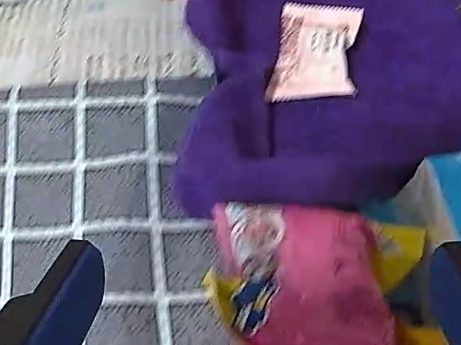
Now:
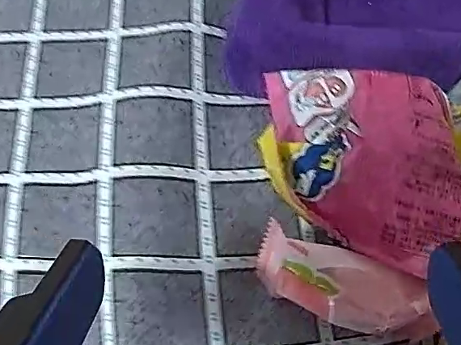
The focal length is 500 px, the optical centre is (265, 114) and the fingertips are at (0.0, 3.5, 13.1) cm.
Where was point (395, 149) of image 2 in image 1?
[319, 290]
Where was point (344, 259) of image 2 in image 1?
out of view
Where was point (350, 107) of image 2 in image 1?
[280, 251]
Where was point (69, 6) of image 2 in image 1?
[36, 139]
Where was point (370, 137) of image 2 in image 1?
[296, 280]
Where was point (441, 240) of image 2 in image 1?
out of view
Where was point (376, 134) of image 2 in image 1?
[302, 277]
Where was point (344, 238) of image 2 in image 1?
out of view
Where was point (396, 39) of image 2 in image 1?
[331, 167]
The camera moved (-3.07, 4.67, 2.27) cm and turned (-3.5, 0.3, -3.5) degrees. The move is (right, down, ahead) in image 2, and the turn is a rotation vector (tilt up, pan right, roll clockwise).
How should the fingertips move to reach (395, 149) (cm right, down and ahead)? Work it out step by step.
Same point in image 1: (319, 290)
Lens distortion: too large to triangulate
Depth: about 16.6 cm
Right of the camera = (x - centre x) * depth / focal length = (395 - 265) * 16.6 / 500 = 4.3 cm
Down from the camera = (y - centre y) * depth / focal length = (149 - 114) * 16.6 / 500 = 1.2 cm
From the fingertips = (right, down, depth) - fingertips = (4.3, 1.2, 16.6) - (0.0, 3.5, 13.1) = (4.3, -2.3, 3.5) cm
Between the fingers? no
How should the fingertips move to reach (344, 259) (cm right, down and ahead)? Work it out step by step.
Same point in image 1: out of view, so can't triangulate
Depth: about 15.2 cm
Right of the camera: about 2.5 cm
Down from the camera: about 4.6 cm
From the fingertips = (right, down, depth) - fingertips = (2.5, 4.6, 15.2) - (0.0, 3.5, 13.1) = (2.5, 1.1, 2.1) cm
Between the fingers? no
